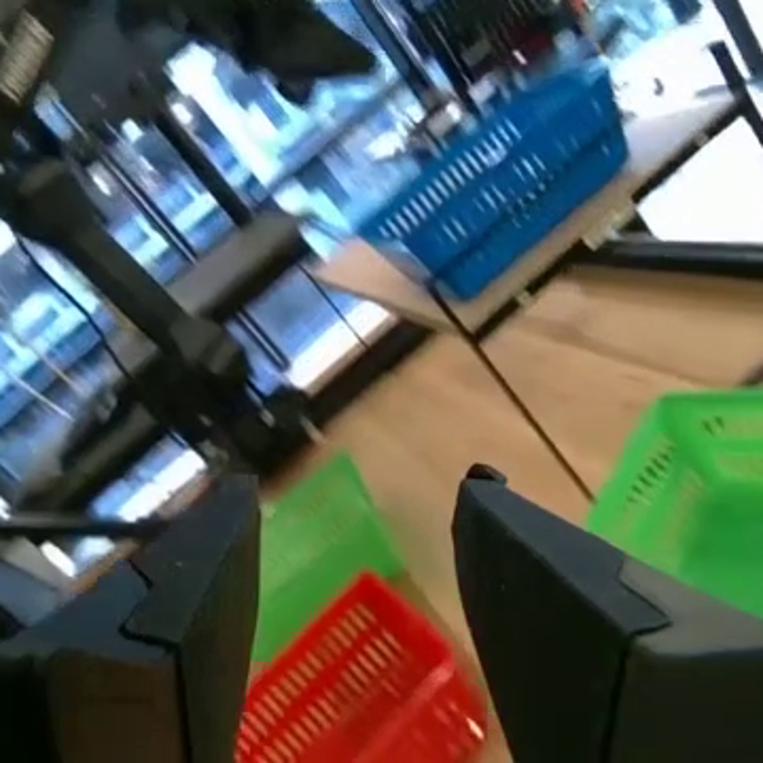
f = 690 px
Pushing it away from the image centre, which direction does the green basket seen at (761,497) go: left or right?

right

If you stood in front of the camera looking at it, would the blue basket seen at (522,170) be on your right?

no

